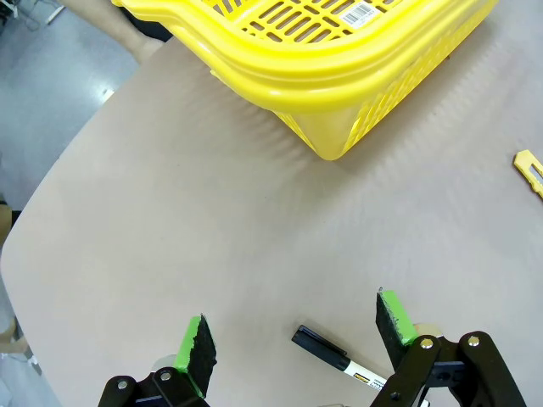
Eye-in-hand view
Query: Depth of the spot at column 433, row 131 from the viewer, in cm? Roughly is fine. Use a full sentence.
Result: The estimated depth of the spot at column 433, row 131 from the camera is 24 cm.
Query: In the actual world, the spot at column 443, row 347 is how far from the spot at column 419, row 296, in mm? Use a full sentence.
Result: The vector from the spot at column 443, row 347 to the spot at column 419, row 296 has a length of 148 mm.
